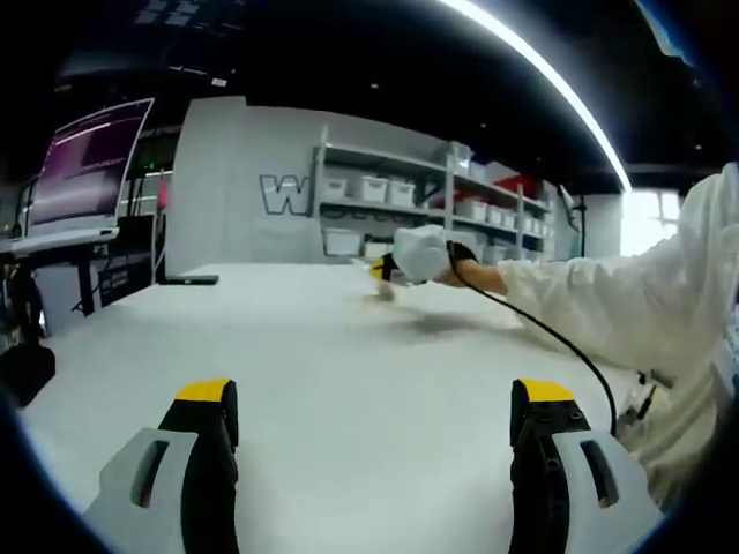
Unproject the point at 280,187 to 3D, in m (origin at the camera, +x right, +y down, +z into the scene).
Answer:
(-1.091, -1.028, 2.562)

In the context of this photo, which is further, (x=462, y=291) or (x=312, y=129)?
(x=312, y=129)

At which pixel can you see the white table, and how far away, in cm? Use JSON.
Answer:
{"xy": [346, 381], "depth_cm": 19.6}

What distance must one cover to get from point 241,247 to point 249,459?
2798mm

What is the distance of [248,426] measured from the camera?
12.1 cm

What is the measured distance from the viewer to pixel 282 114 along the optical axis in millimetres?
2412

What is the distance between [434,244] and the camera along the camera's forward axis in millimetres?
308

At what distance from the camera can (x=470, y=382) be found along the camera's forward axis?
0.640 ft

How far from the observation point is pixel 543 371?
0.656 feet

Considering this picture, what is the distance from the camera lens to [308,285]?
0.625 m

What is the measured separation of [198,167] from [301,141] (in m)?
1.302

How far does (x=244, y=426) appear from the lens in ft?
0.393

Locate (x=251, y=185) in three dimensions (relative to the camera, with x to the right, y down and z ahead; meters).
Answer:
(-1.405, -1.040, 2.411)

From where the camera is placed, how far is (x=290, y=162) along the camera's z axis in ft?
8.411

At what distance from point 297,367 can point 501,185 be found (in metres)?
4.943

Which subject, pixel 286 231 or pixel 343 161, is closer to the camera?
pixel 286 231

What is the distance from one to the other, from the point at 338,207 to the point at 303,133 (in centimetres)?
107.4

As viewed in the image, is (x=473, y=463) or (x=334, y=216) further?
(x=334, y=216)
